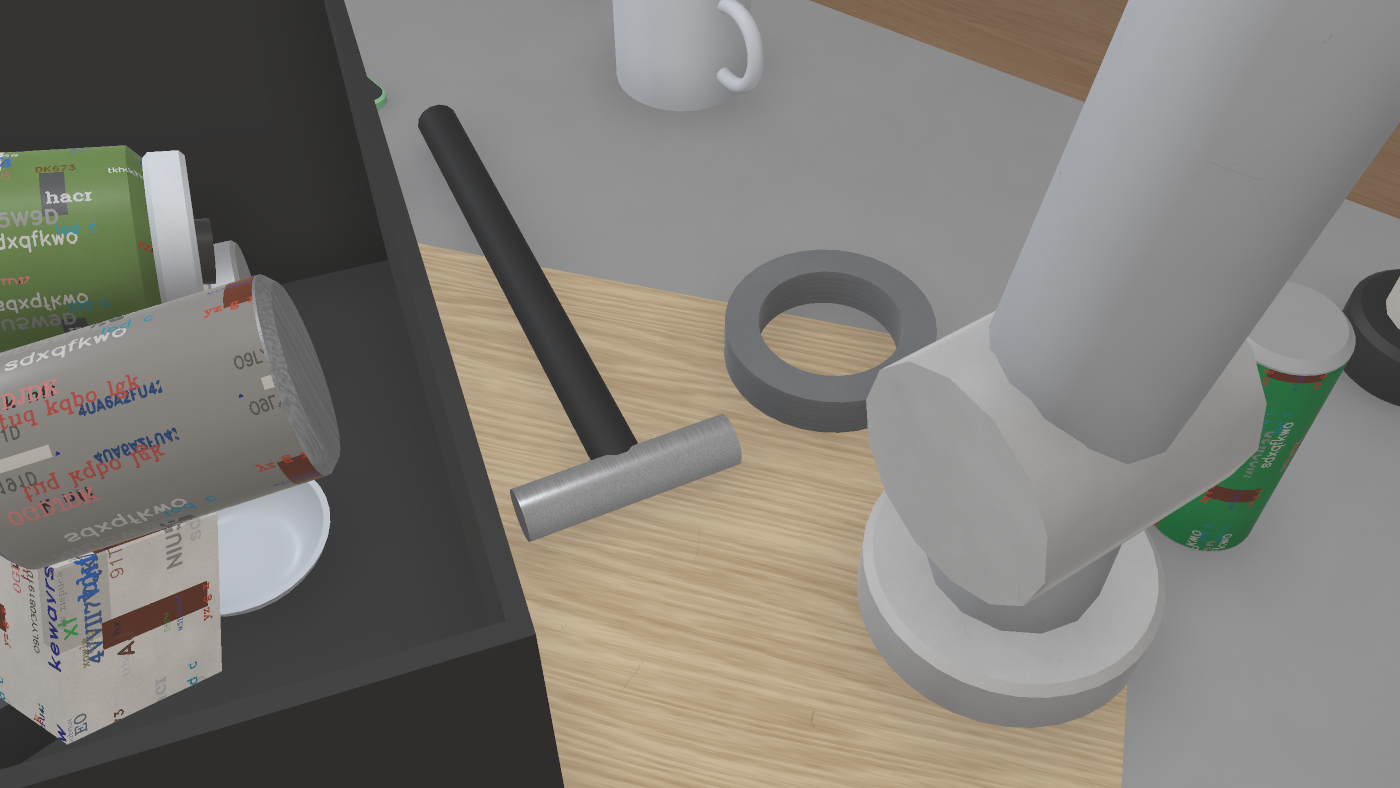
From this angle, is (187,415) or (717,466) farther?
(717,466)

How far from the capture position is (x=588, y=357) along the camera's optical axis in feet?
2.164

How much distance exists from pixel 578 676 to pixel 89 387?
0.245 meters

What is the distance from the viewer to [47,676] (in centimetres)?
46.6

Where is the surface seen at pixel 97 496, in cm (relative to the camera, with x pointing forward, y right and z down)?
(41.3, -19.4, 3.3)

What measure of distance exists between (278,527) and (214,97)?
0.694 feet

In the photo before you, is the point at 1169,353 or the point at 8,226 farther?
the point at 8,226

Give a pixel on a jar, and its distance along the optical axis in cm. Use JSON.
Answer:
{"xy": [91, 238], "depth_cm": 44.9}

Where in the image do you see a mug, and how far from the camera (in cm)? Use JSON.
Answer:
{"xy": [686, 51], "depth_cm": 79.6}

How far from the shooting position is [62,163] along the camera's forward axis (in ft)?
1.500

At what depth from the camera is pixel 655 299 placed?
71.6cm

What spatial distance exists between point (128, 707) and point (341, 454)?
180 millimetres

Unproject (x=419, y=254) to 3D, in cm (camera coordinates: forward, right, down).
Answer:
(41.9, -9.2, -4.6)

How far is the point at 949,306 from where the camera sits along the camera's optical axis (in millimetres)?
714

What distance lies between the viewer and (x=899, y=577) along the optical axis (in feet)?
1.824

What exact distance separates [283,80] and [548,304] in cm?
17.1

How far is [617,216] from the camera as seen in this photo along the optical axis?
0.763m

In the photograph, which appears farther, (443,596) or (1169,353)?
(443,596)

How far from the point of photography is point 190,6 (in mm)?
586
